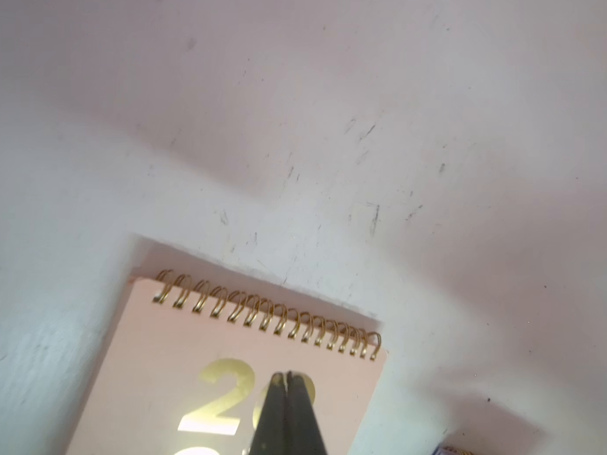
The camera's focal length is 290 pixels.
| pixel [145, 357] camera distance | 129 mm |
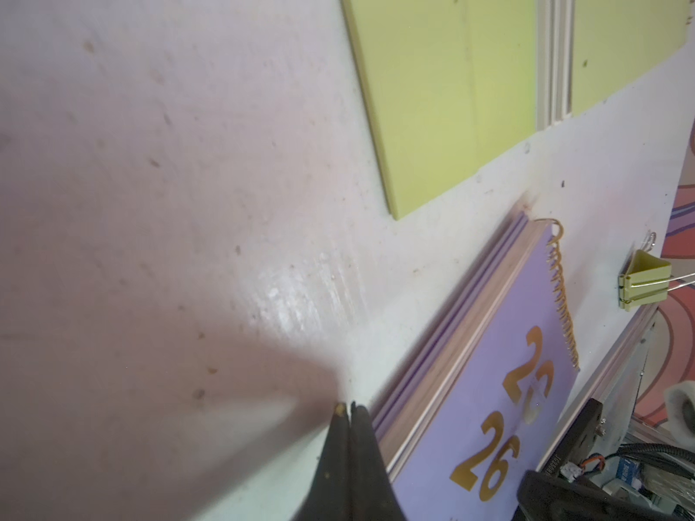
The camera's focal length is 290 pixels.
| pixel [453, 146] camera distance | 94 mm |
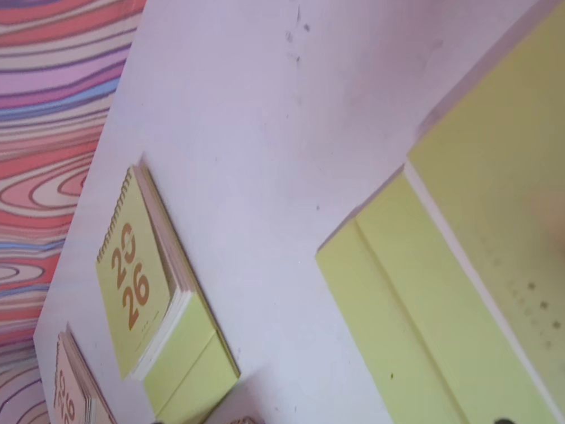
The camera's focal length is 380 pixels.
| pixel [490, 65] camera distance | 147 mm |
